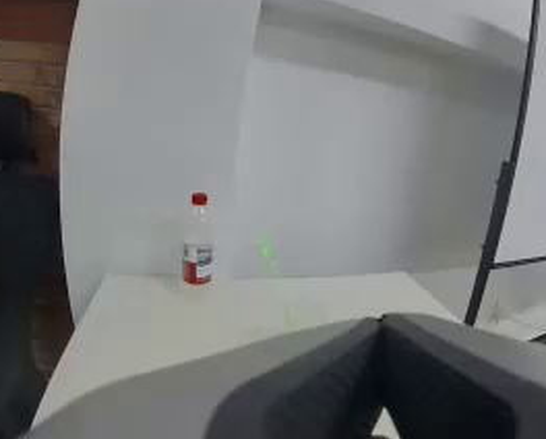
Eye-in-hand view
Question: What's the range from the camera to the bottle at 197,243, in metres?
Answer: 0.667 metres

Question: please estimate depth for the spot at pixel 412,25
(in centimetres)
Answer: 66.5 centimetres

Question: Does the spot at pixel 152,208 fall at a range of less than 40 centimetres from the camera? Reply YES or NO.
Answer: NO

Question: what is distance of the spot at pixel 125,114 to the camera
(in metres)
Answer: 0.652 metres

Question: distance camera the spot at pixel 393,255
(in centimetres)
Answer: 105.5 centimetres

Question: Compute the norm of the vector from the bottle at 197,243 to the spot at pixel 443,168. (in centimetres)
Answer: 83.9 centimetres

